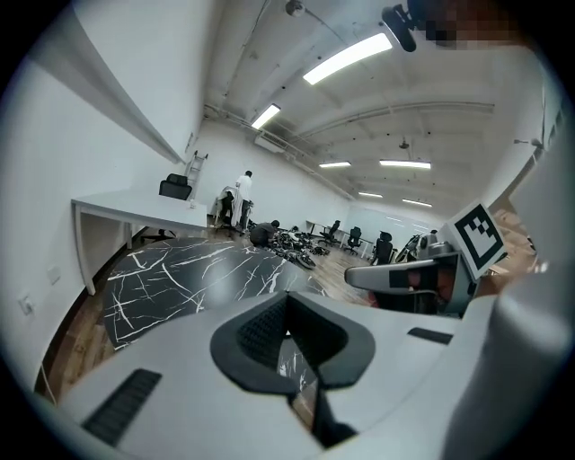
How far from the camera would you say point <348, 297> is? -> Maybe 190.2 cm.
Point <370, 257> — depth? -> Depth: 475.2 cm.
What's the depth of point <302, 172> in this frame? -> It's roughly 536.7 cm from the lens.
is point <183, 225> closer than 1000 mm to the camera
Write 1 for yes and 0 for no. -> 1
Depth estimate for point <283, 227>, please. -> The camera is 548.8 cm from point <283, 227>.
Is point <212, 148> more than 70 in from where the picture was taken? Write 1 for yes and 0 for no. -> 1
